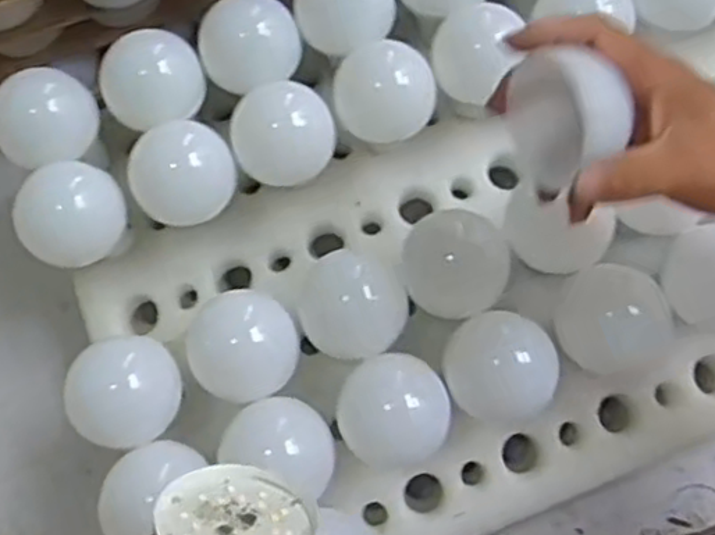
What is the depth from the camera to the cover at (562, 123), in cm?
41.0
